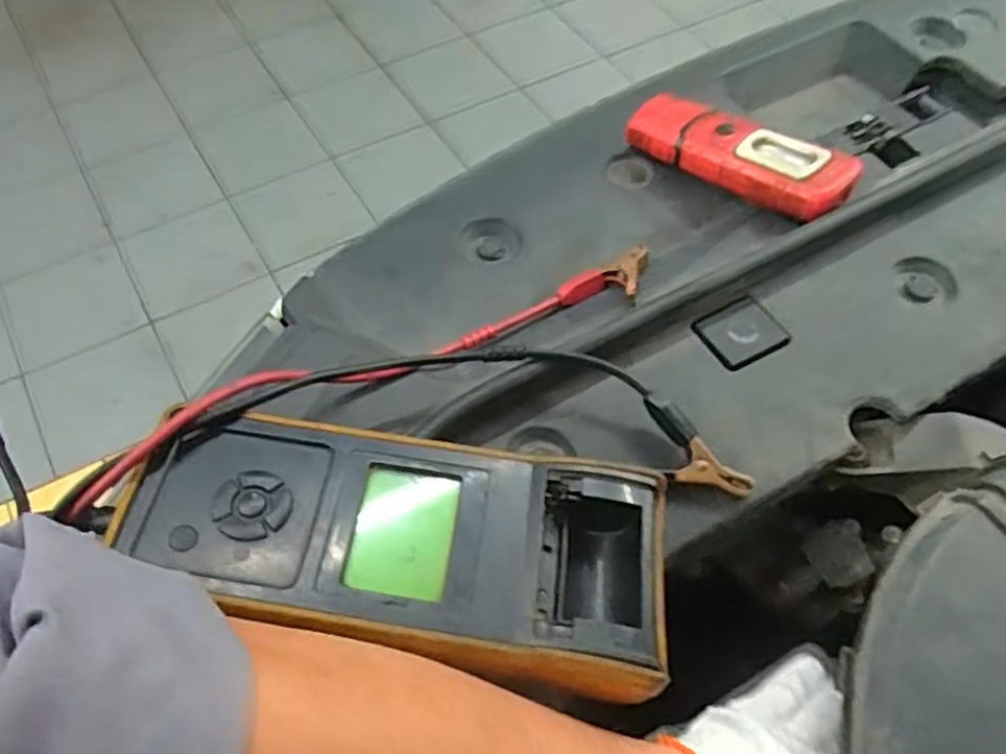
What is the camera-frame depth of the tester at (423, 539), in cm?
33.9
